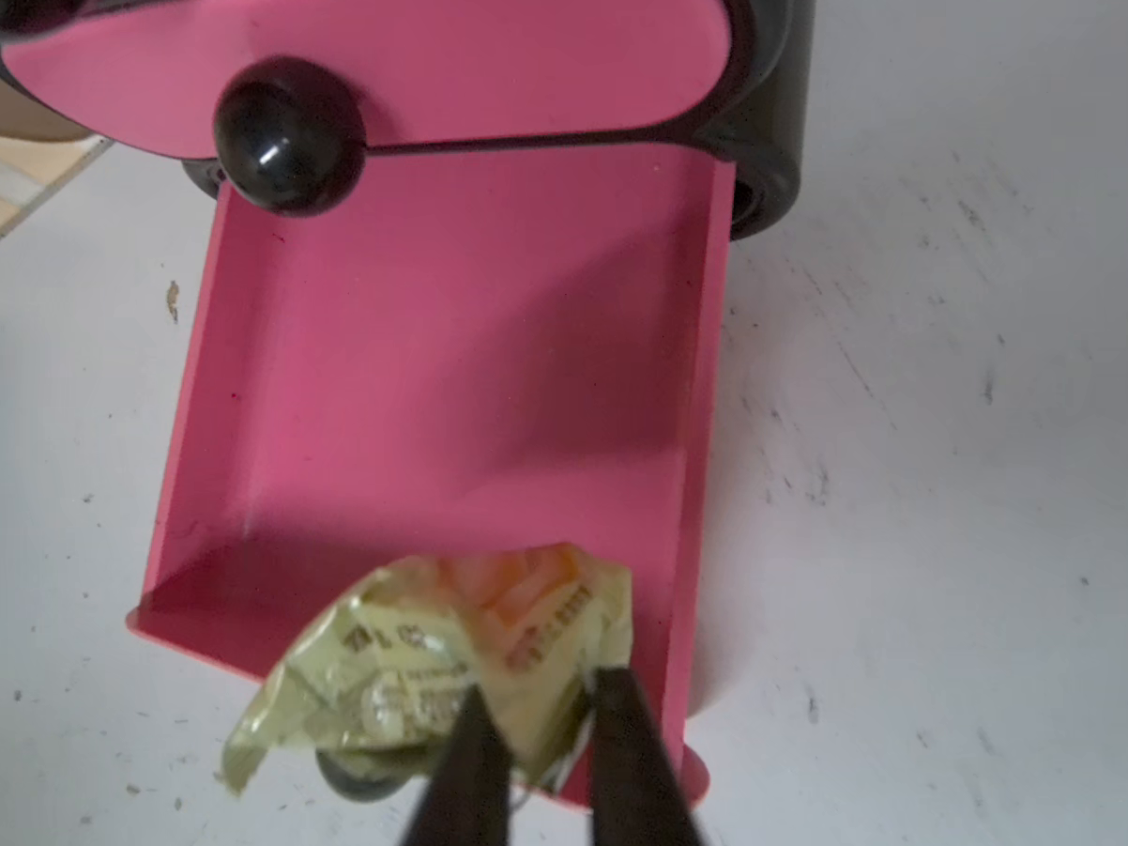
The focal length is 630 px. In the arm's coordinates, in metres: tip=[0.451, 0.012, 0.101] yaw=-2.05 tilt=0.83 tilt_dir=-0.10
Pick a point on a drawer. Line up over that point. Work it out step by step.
Drawer: pixel (452, 393)
Spot straight below the gripper: (663, 649)
Gap right in the picture: about -0.059 m
Gap up in the picture: about 0.068 m
Picture right, in the arm's axes = (cos(yaw), sin(yaw)) = (cos(-2.05), sin(-2.05)) = (-0.461, -0.887)
Picture up, in the arm's axes = (-sin(yaw), cos(yaw)) = (0.887, -0.461)
Move = gap right * picture right + gap up * picture up = -0.059 * (-0.461, -0.887) + 0.068 * (0.887, -0.461) = (0.088, 0.021) m
Goal = tip + move = (0.451, 0.012) + (0.088, 0.021) = (0.539, 0.033) m
Distance to move = sqrt(0.088^2 + 0.021^2) = 0.090 m
Already lined up (within 0.02 m)? 0.090 >= 0.02, so no
